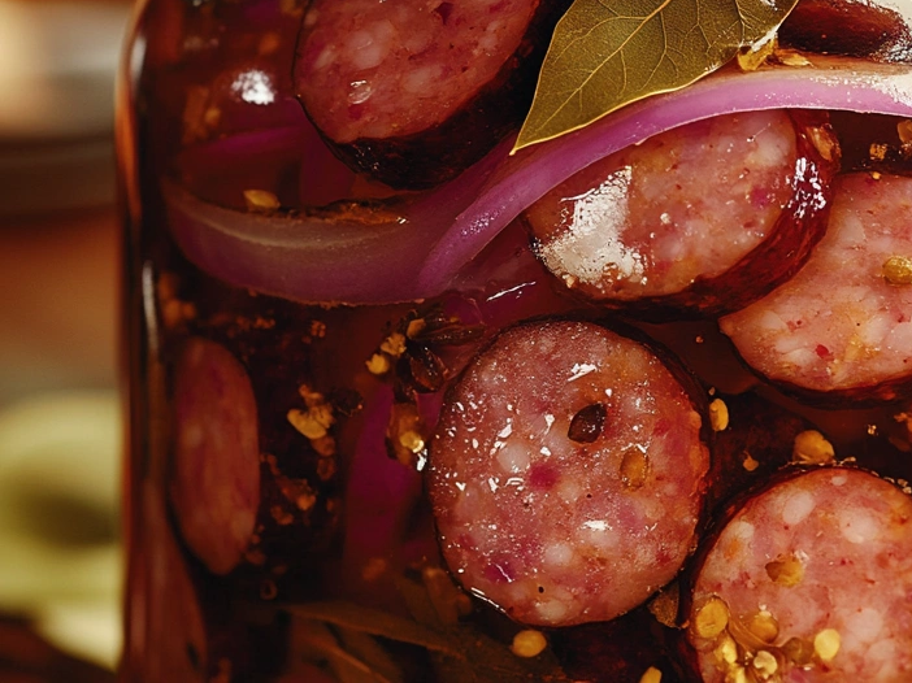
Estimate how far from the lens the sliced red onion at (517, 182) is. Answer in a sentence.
The z-distance from the camera to the sliced red onion at (517, 182) is 22.1 centimeters.
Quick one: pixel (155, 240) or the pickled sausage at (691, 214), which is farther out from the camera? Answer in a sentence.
Checking the pickled sausage at (691, 214) against pixel (155, 240), the farther from the camera turns out to be pixel (155, 240).
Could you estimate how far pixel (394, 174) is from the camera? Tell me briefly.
In camera coordinates, pixel (394, 174) has a depth of 22.6 centimeters.
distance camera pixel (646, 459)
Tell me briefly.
The distance from the camera to pixel (646, 459) is 21.9 centimeters.
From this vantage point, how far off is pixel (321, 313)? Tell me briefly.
The depth at pixel (321, 313) is 22.9 centimeters.
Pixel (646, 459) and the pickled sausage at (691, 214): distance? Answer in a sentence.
A straight line from pixel (646, 459) to the pickled sausage at (691, 214) would be 2.0 centimeters long.
